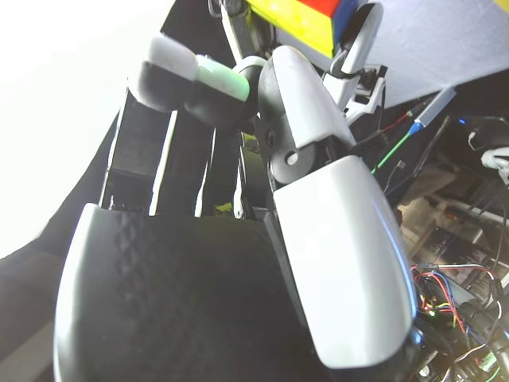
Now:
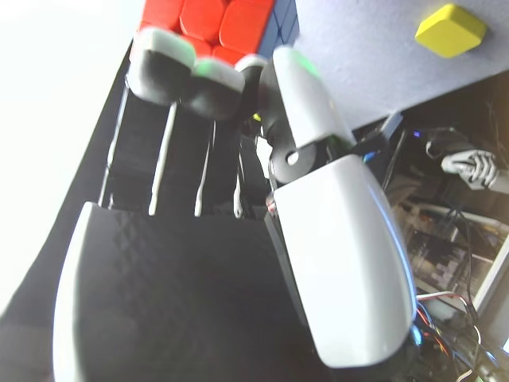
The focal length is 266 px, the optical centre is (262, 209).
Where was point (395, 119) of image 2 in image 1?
[446, 96]
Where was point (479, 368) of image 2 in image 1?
[492, 342]
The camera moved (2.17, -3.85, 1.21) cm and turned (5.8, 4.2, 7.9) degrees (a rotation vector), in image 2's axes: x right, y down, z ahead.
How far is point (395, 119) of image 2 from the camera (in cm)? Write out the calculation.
In image 1: (446, 96)
Lens distortion: too large to triangulate
Depth ≈ 67.7 cm
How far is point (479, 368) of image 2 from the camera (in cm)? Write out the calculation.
In image 1: (492, 342)
Lens distortion: too large to triangulate
Depth ≈ 33.4 cm
